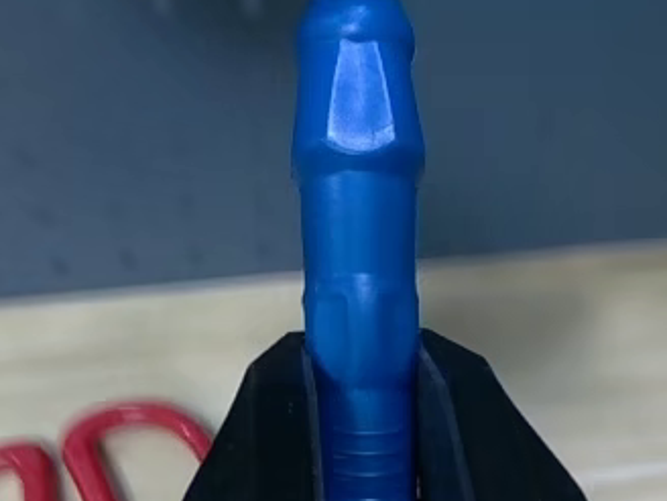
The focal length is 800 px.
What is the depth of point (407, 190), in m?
0.120
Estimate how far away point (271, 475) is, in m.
0.096
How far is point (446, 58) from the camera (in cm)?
23.2
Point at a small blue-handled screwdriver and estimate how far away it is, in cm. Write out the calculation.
Pixel: (358, 141)
Endpoints: (306, 320), (417, 320)
Size in pixels = 417 - 306 = 111 px
Actual size ≈ 1.7 cm
Distance from the camera = focal length · actual size / size in pixels = 800 · 1.7 / 111 = 12.3 cm
